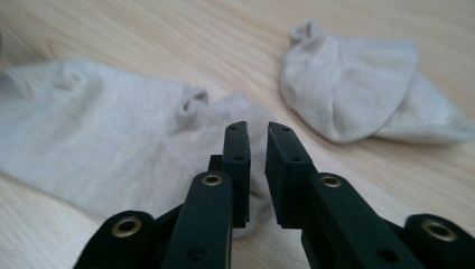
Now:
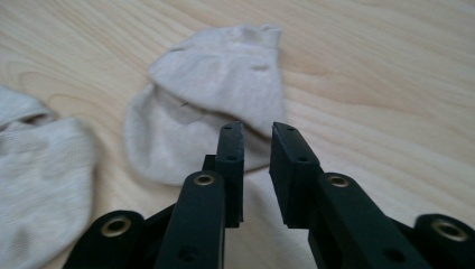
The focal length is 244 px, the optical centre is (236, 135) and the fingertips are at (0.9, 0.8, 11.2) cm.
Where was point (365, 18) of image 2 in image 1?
[410, 25]
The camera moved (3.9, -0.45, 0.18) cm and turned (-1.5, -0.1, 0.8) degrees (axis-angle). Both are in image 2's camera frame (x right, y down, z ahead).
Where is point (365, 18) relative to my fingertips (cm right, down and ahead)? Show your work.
Match in image 1: (410, 25)
Lens distortion: small
Corrected for the turn = (410, 25) rotated by (1.5, 0.1, -0.8) degrees = (411, 15)
Parallax in x = 411 - 365 = 46 px
Pixels from centre = 411 - 236 = 175 px
Depth = (focal length * move right - pixels from centre * move ahead) / parallax = (244 * 3.9 - 175 * 0.18) / 46 = (951.6 - 31.5) / 46 = 920.1 / 46 = 20.0 cm
Right of the camera ~ 10.7 cm
Down from the camera ~ -9.7 cm
From the fingertips = (right, down, depth) - fingertips = (10.7, -9.7, 20.0) - (0.9, 0.8, 11.2) = (9.8, -10.5, 8.8) cm
Is that point where the fingertips would close? no
